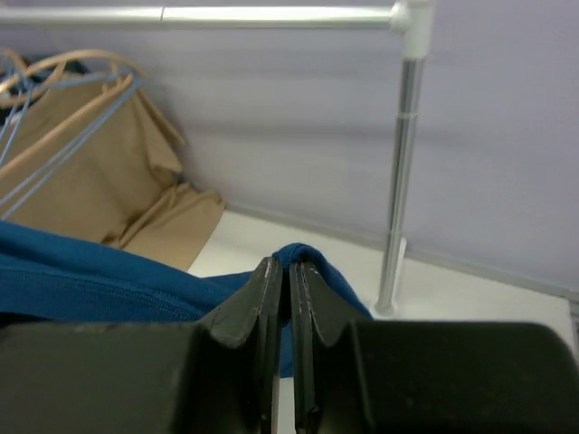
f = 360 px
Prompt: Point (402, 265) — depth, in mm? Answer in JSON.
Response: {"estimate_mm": 776}

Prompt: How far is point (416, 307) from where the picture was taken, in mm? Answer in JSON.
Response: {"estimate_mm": 705}

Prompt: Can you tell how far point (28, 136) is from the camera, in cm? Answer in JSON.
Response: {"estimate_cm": 59.2}

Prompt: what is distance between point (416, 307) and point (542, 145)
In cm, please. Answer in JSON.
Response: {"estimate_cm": 36.1}

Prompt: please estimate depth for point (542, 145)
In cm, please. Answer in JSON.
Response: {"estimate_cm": 53.7}

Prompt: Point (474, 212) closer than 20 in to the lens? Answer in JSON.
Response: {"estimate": false}

